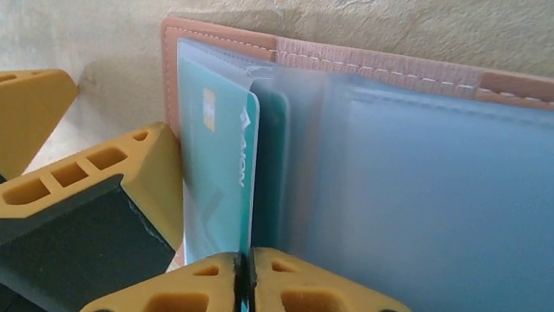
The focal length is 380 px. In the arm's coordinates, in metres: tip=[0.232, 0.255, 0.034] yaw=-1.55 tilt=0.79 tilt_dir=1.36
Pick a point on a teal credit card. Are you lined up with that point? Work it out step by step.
Teal credit card: pixel (219, 108)
Spot straight below the gripper: (292, 237)
Error right in the picture ~ -0.024 m
Error up in the picture ~ 0.035 m
Picture right, in the arm's axes = (cos(yaw), sin(yaw)) = (cos(-1.55), sin(-1.55)) = (0.021, -1.000)
Picture up, in the arm's axes = (-sin(yaw), cos(yaw)) = (1.000, 0.021)
Move = error right * picture right + error up * picture up = -0.024 * (0.021, -1.000) + 0.035 * (1.000, 0.021) = (0.034, 0.025) m
Target = tip + move = (0.232, 0.255) + (0.034, 0.025) = (0.266, 0.280) m
Distance to move = sqrt(0.034**2 + 0.025**2) = 0.042 m
Lined up (within 0.02 m)? 0.042 >= 0.02, so no
